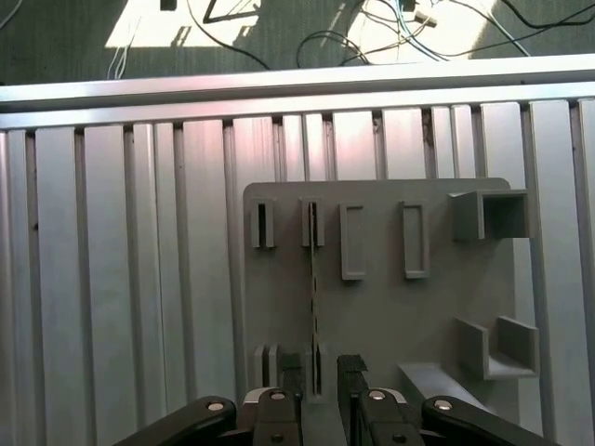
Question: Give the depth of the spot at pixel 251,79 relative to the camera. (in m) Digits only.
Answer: 0.292

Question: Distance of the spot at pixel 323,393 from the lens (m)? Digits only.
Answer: 0.255

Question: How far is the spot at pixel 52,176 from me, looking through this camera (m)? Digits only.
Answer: 0.292

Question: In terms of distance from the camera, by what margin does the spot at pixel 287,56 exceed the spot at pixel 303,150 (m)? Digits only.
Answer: 0.848

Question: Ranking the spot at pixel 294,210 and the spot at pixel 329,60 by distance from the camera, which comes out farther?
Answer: spot at pixel 329,60

